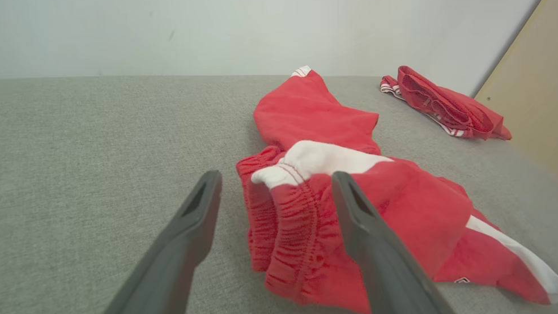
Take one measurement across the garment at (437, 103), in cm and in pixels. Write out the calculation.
True size ≈ 20.6 cm
Opposite edges: (388, 76), (500, 138)
Apparent size = sqrt((500 - 388)^2 + (138 - 76)^2) = 128 px
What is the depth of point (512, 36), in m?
1.010
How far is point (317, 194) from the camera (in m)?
0.119
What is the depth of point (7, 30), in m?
0.366
